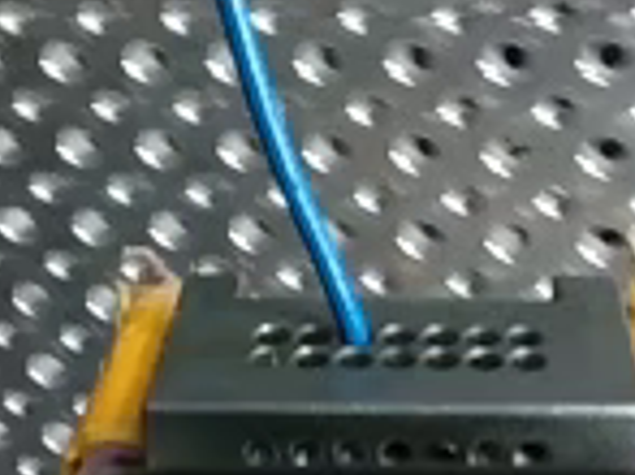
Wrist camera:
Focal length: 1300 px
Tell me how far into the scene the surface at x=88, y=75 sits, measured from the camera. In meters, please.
Roughly 0.283 m
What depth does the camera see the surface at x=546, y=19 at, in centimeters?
Roughly 25.2 cm
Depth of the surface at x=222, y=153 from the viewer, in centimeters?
Roughly 28.2 cm
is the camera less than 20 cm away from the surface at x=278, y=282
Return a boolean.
False
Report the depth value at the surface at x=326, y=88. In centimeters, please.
Roughly 27.0 cm
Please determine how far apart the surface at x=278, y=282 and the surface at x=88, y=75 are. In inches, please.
Roughly 2.4 in
